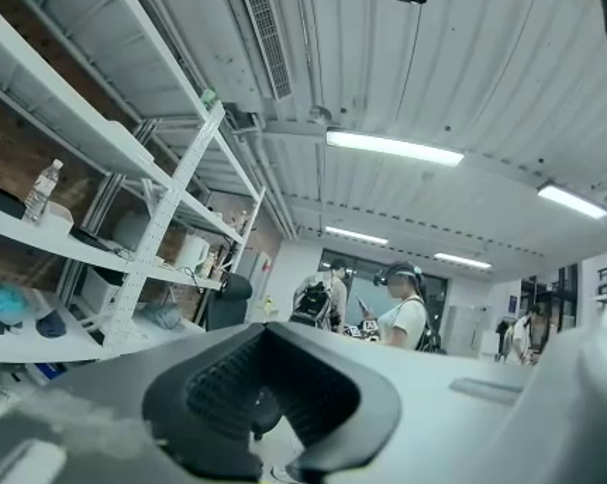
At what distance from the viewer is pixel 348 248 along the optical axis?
17.463 ft

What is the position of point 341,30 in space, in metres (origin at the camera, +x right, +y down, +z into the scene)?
(0.358, -1.472, 1.101)

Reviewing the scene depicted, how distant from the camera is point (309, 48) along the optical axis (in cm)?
128.2

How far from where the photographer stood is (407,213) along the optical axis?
3.376m

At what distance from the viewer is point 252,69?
127.7cm

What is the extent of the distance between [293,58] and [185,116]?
1.123m

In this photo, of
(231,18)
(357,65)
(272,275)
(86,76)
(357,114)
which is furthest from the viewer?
(272,275)

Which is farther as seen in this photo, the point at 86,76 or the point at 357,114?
the point at 357,114

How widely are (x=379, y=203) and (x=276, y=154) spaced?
69.45 inches

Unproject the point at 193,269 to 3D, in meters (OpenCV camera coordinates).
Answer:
(-0.728, 0.202, 1.306)

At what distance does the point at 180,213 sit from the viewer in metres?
1.478

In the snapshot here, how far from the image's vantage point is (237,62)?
117.6 centimetres

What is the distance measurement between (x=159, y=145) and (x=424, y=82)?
215.4 centimetres

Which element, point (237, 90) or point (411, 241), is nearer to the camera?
point (237, 90)

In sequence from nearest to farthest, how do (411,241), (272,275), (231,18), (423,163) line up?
1. (231,18)
2. (423,163)
3. (411,241)
4. (272,275)

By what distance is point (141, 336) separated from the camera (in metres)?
0.890

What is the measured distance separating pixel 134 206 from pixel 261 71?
1.425 m

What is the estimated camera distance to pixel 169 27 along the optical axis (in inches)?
31.69

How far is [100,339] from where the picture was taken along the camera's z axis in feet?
2.331

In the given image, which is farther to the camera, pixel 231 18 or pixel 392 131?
pixel 392 131

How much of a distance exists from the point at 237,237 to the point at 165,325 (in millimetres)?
837

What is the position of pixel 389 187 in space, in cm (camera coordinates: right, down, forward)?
(120.5, -72.1, 287.5)

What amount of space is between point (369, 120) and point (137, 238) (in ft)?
7.255
